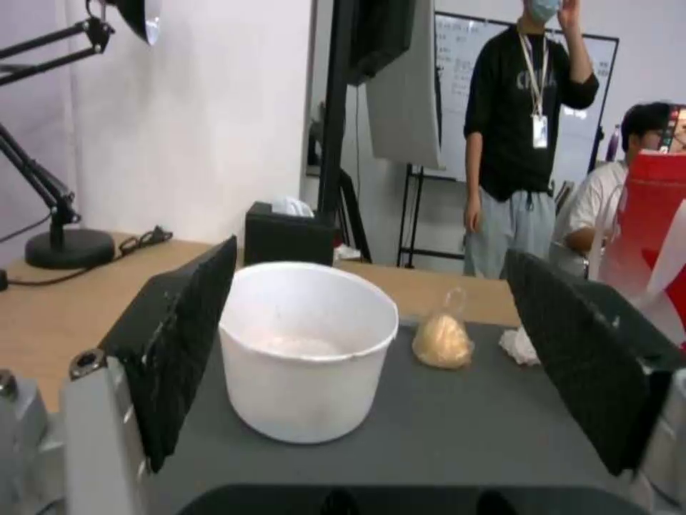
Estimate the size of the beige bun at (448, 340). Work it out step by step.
Actual size: about 8.8 cm
Edge pixels: (413, 340), (471, 340)
Apparent size = 471 - 413 = 58 px
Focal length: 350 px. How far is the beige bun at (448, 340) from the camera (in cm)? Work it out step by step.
Distance from the camera = focal length * actual size / apparent size = 350 * 8.8 / 58 = 53.1 cm
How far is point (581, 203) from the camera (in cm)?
200.1
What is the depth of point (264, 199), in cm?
87.1
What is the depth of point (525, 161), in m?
1.809
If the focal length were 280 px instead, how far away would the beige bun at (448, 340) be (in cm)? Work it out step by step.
Distance from the camera = focal length * actual size / apparent size = 280 * 8.8 / 58 = 42.5 cm
